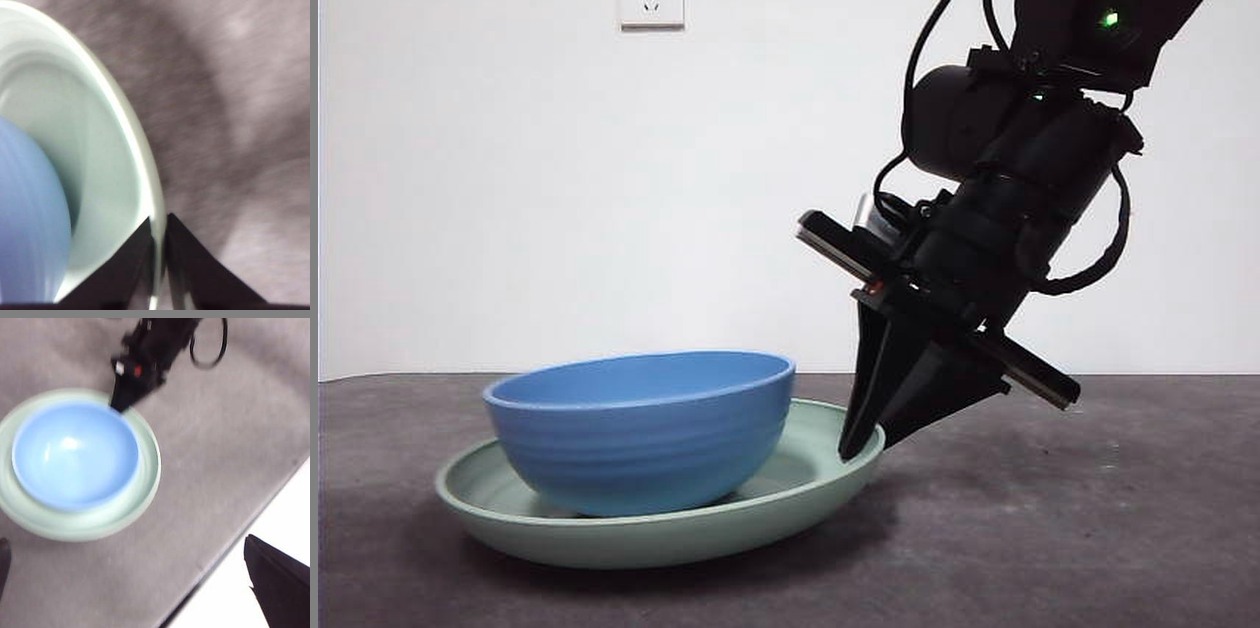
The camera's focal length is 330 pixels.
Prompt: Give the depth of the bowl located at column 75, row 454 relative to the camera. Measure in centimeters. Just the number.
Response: 41.9

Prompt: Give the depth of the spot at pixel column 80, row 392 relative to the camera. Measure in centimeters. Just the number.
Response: 48.7

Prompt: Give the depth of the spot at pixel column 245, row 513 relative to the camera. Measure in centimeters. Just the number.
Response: 43.3

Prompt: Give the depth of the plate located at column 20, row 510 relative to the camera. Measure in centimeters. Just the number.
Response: 36.2

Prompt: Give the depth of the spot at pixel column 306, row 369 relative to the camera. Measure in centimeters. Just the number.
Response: 61.3

